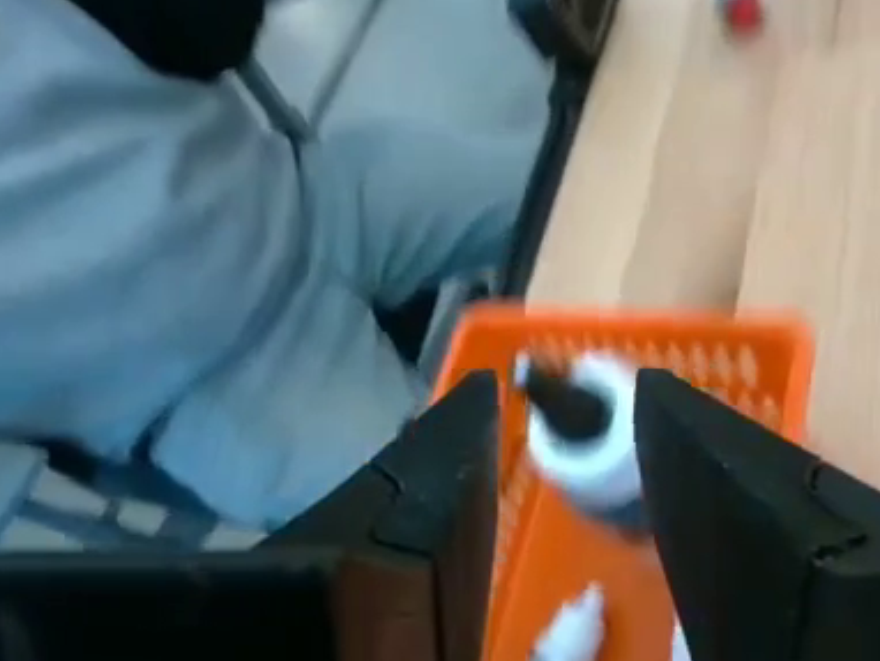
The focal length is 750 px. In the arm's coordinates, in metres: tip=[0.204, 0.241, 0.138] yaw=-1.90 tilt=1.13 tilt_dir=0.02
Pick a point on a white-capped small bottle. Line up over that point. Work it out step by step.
White-capped small bottle: at (583, 427)
Going straight down, the gripper lands at: (835, 600)
Offset right in the picture ≈ -0.017 m
Offset up in the picture ≈ 0.015 m
Picture right, in the arm's axes = (cos(yaw), sin(yaw)) = (cos(-1.90), sin(-1.90)) = (-0.323, -0.946)
Picture up, in the arm's axes = (-sin(yaw), cos(yaw)) = (0.946, -0.323)
Move = offset right * picture right + offset up * picture up = -0.017 * (-0.323, -0.946) + 0.015 * (0.946, -0.323) = (0.020, 0.011) m
Target = tip + move = (0.204, 0.241) + (0.020, 0.011) = (0.224, 0.252) m
Length of the move = sqrt(0.020^2 + 0.011^2) = 0.023 m
Lined up before the move (within 0.02 m)? 0.023 >= 0.02, so no
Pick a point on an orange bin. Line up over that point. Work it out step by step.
Orange bin: at (627, 332)
Going straight down, the gripper lands at: (835, 600)
Offset right in the picture ≈ -0.025 m
Offset up in the picture ≈ 0.067 m
Picture right, in the arm's axes = (cos(yaw), sin(yaw)) = (cos(-1.90), sin(-1.90)) = (-0.323, -0.946)
Picture up, in the arm's axes = (-sin(yaw), cos(yaw)) = (0.946, -0.323)
Move = offset right * picture right + offset up * picture up = -0.025 * (-0.323, -0.946) + 0.067 * (0.946, -0.323) = (0.071, 0.002) m
Target = tip + move = (0.204, 0.241) + (0.071, 0.002) = (0.275, 0.243) m
Length of the move = sqrt(0.071^2 + 0.002^2) = 0.071 m
Lined up before the move (within 0.02 m)? 0.071 >= 0.02, so no
